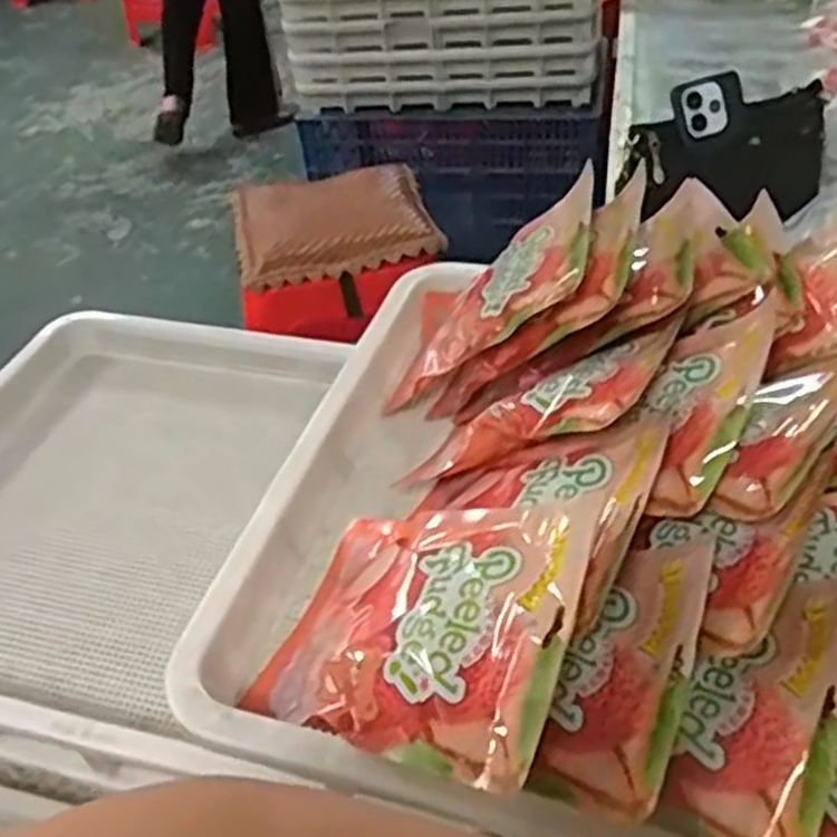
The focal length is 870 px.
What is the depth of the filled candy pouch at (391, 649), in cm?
48.6
